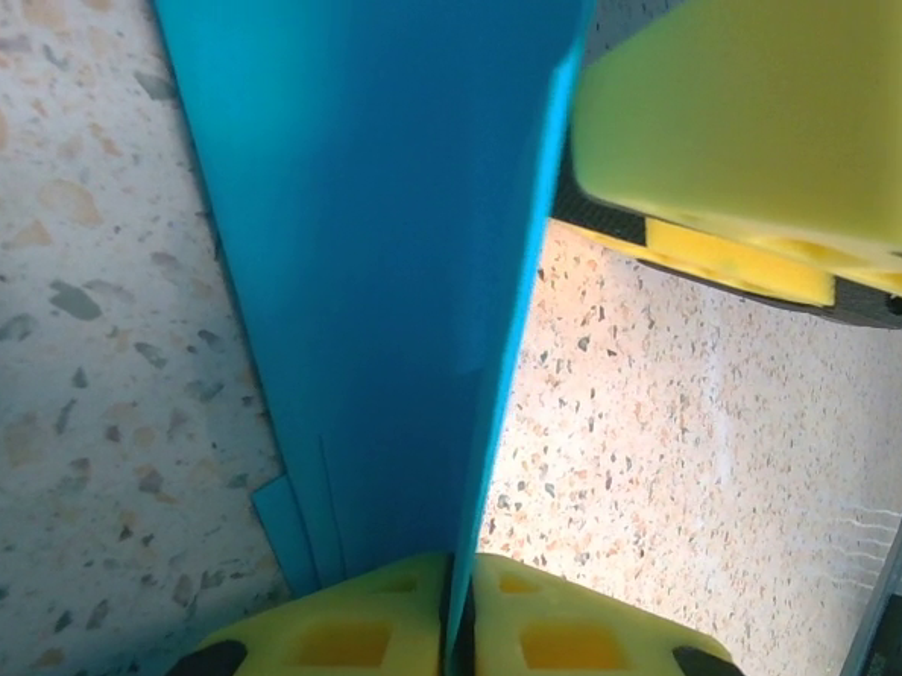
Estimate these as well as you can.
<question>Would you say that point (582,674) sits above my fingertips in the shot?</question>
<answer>no</answer>
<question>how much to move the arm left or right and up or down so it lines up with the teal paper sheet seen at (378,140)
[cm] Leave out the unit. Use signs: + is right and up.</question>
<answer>[-1.3, 6.2]</answer>
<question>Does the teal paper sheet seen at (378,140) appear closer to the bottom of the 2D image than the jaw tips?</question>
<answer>no</answer>
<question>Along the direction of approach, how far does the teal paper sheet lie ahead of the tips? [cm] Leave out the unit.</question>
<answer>2.7</answer>
